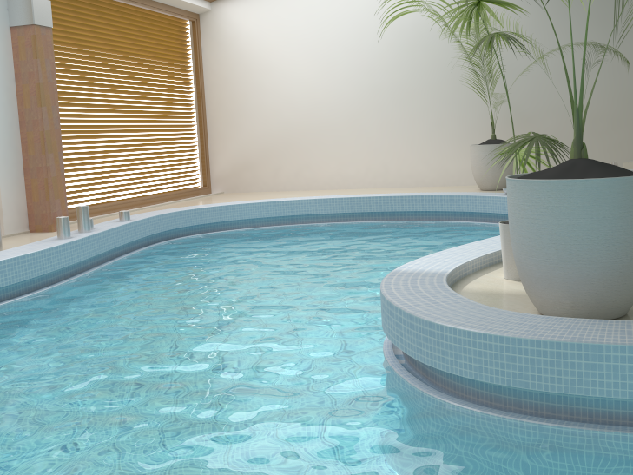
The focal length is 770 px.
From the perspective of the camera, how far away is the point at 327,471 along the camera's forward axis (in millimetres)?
2653

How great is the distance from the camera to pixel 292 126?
1260 centimetres

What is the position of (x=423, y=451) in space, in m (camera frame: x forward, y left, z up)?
(2.76, -0.38, -0.76)

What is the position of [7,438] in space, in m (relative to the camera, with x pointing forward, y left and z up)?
(3.14, 1.23, -0.80)

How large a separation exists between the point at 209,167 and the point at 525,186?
10.2 metres

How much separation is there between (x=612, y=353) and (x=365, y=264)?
4.03 meters

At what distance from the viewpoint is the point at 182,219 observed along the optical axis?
9.32 metres

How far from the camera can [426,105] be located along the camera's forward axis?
1187cm

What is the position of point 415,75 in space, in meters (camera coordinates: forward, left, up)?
(11.86, -1.54, 2.52)

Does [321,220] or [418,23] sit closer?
[321,220]

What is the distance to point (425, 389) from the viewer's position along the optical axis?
3.39 metres

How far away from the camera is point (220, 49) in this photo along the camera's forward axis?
12.8 m

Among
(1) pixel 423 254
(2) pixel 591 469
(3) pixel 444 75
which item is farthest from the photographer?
(3) pixel 444 75

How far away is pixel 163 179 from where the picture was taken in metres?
12.1

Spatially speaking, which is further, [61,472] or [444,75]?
[444,75]

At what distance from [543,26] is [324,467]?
992cm

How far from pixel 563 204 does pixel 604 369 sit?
2.48 feet

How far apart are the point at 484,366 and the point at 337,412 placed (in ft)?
2.09

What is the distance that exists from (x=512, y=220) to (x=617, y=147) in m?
8.48

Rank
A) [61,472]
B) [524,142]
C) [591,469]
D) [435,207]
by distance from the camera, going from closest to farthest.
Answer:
[591,469] → [61,472] → [524,142] → [435,207]

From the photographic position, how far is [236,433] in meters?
3.04

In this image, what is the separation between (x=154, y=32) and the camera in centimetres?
1202

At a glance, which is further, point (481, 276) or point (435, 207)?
point (435, 207)
